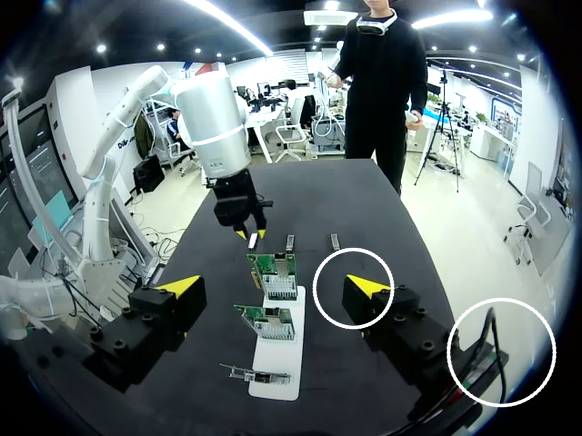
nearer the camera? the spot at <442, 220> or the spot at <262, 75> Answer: Out of the spot at <442, 220> and the spot at <262, 75>, closest to the camera is the spot at <442, 220>.
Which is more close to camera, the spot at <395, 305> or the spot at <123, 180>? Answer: Looking at the spot at <395, 305> and the spot at <123, 180>, the camera sits closer to the spot at <395, 305>.
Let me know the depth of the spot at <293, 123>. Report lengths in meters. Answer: Looking through the camera, the spot at <293, 123> is about 2.04 m away.
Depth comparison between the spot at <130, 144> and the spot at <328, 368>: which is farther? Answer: As for the spot at <130, 144> and the spot at <328, 368>, the farther away is the spot at <130, 144>.
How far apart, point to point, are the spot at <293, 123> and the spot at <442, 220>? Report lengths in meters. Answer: distance from the spot at <293, 123> to the spot at <442, 220> is roughly 1.92 m
